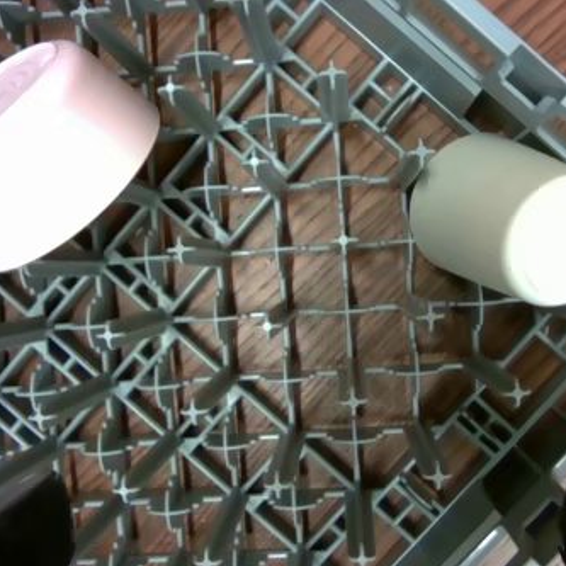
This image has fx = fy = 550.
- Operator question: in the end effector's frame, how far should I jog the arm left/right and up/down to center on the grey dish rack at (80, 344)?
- 14.8 cm left, 9.5 cm down
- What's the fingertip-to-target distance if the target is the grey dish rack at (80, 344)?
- 28.8 cm
